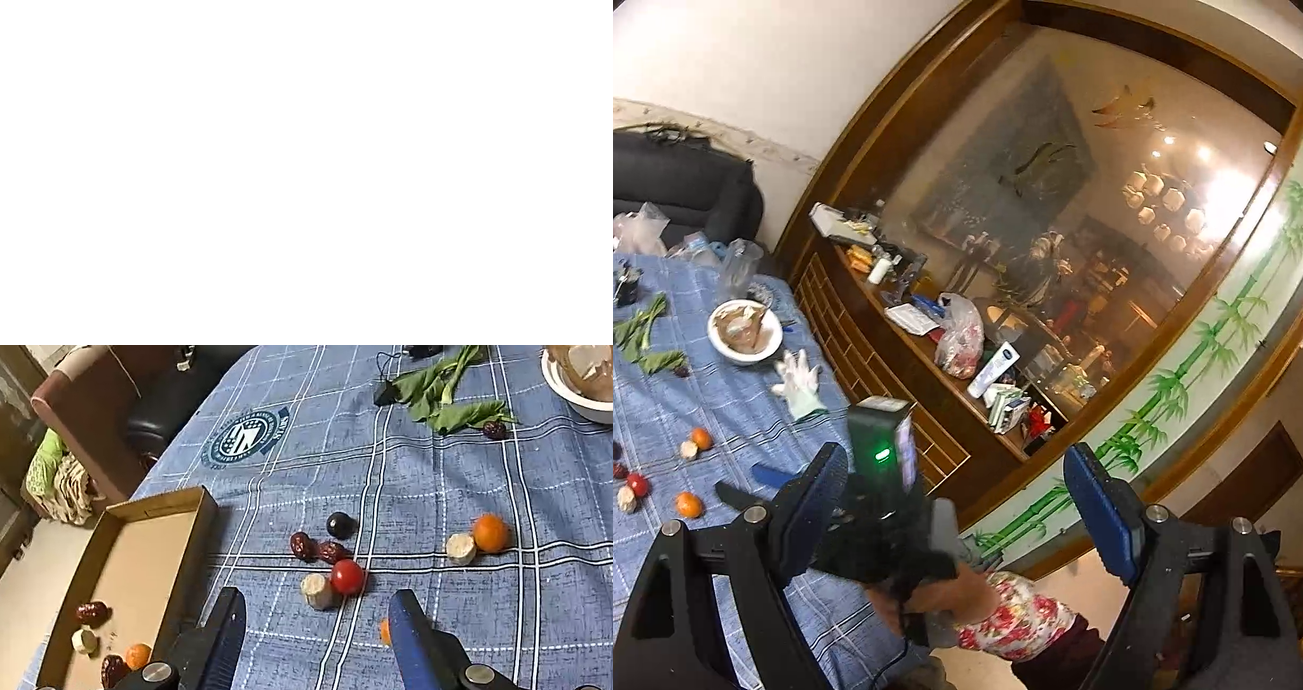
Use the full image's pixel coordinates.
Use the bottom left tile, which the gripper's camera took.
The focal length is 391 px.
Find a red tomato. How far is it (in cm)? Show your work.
Position in the image: (348, 578)
Endpoints: (332, 567), (363, 589)
Size in the image = √((363 − 332)² + (589 − 567)²) = 38 px
Actual size ≈ 3.4 cm
Depth = focal length × actual size / size in the image = 391 × 3.4 / 38 = 35.0 cm
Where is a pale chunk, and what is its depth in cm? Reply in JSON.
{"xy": [319, 590], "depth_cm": 33.2}
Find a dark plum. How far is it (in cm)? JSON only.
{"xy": [340, 527], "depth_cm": 39.0}
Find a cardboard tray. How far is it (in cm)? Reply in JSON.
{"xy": [143, 560], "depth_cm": 49.5}
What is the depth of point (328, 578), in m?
0.369
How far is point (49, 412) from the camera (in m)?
1.363
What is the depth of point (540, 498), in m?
0.321
